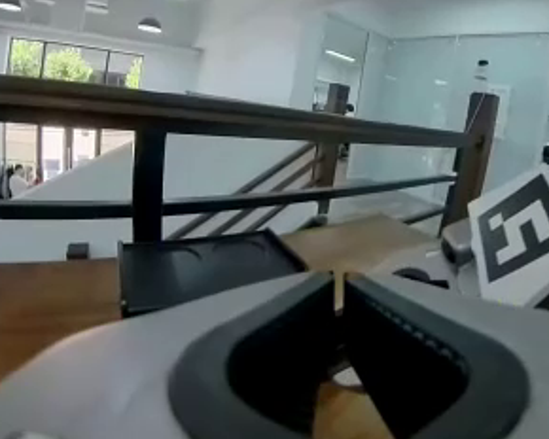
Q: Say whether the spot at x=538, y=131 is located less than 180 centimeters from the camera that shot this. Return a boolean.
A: False
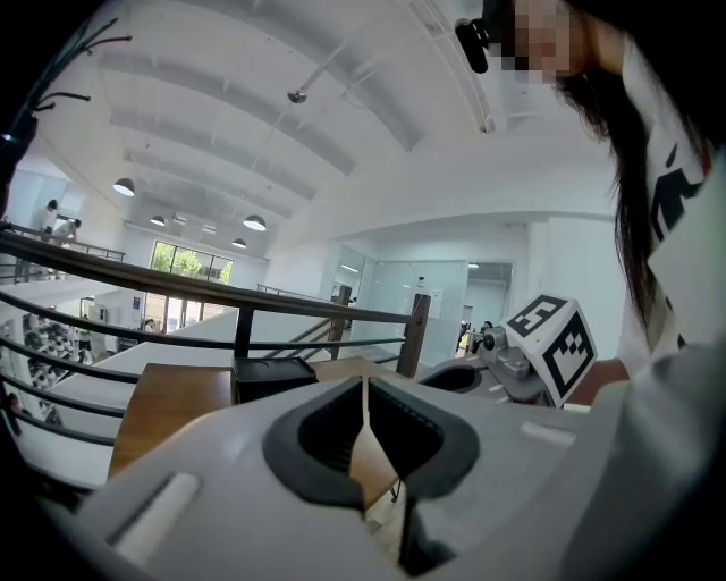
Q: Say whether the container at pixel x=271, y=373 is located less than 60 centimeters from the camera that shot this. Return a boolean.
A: True
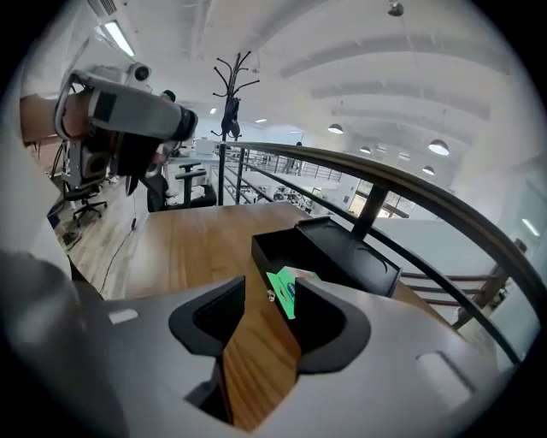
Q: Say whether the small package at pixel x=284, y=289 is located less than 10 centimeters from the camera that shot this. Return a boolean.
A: False
